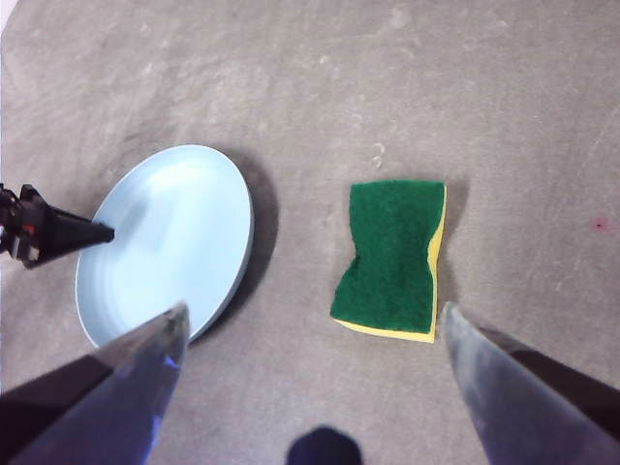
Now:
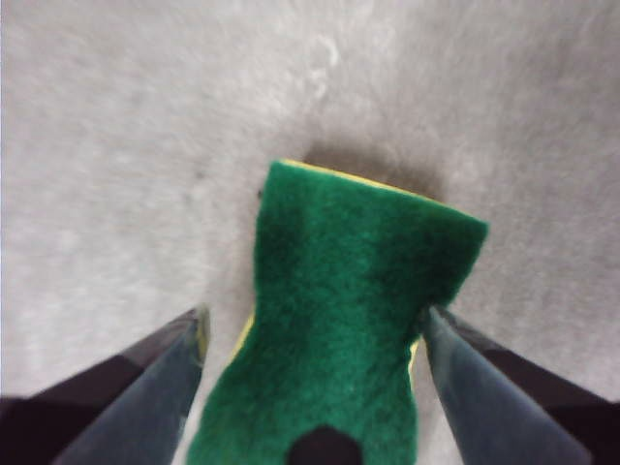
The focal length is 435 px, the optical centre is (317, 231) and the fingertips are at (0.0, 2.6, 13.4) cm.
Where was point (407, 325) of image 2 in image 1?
[419, 237]
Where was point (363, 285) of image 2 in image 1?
[394, 222]
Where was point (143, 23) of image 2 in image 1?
[302, 158]
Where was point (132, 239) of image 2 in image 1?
[302, 245]
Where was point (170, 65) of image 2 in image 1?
[314, 171]
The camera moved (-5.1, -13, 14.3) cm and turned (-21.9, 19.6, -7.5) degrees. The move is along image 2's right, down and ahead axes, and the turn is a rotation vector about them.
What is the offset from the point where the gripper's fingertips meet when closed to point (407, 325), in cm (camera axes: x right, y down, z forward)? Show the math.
In image 1: (419, 237)
Lens distortion: small
With the camera's turn undone = (419, 237) rotated by (21.9, -19.6, 7.5) degrees = (278, 68)
Shift in y = 68 − 325 = -257 px
Pixels from centre = 68 − 231 = -163 px
Depth = (focal length × move down − pixels from centre × move ahead) / shift = (435 × (-13) − (-163) × 14.3) / (-257) = (-5655 − (-2330.9)) / (-257) = -3324.1 / (-257) = 12.9 cm
Right of the camera = (x − centre x) × depth / focal length = (407 − 317) × 12.9 / 435 = 2.7 cm
Down from the camera = (y − centre y) × depth / focal length = (325 − 231) × 12.9 / 435 = 2.8 cm
Offset = (right, down, depth) − fingertips = (2.7, 2.8, 12.9) − (0.0, 2.6, 13.4) = (2.7, 0.2, -0.5) cm
Between the fingers? maybe
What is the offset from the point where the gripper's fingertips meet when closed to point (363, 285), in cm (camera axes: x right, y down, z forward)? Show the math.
In image 1: (394, 222)
Lens distortion: small
With the camera's turn undone = (394, 222) rotated by (21.9, -19.6, 7.5) degrees = (255, 46)
Shift in y = 46 − 285 = -239 px
Pixels from centre = 46 − 231 = -185 px
Depth = (focal length × move down − pixels from centre × move ahead) / shift = (435 × (-13) − (-185) × 14.3) / (-239) = (-5655 − (-2645.5)) / (-239) = -3009.5 / (-239) = 12.6 cm
Right of the camera = (x − centre x) × depth / focal length = (363 − 317) × 12.6 / 435 = 1.3 cm
Down from the camera = (y − centre y) × depth / focal length = (285 − 231) × 12.6 / 435 = 1.6 cm
Offset = (right, down, depth) − fingertips = (1.3, 1.6, 12.6) − (0.0, 2.6, 13.4) = (1.3, -1.0, -0.8) cm
Between the fingers? maybe
